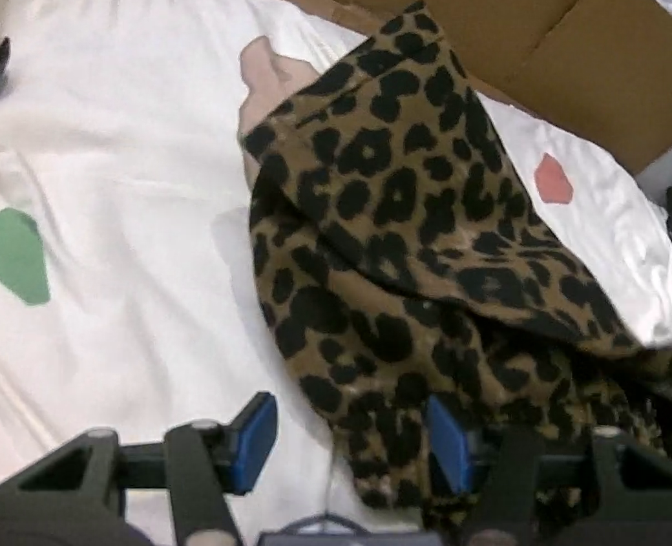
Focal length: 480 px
Is the spot at [39, 75] in front of the spot at [629, 74], as seen from the camera?
Answer: yes
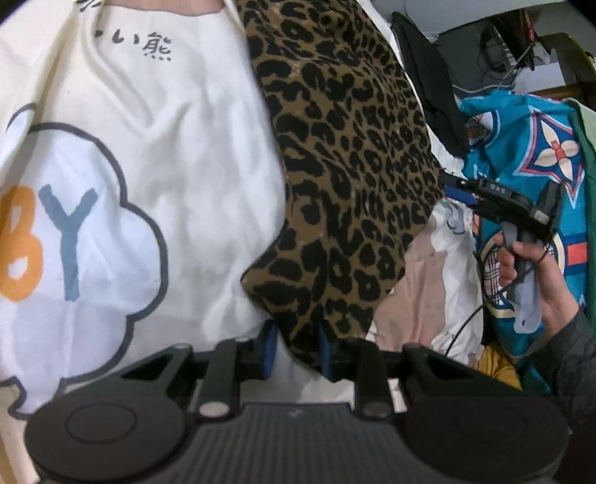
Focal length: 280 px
Is the spot at [328, 353] in front of the spot at [253, 295], as seen from the camera?
Answer: yes
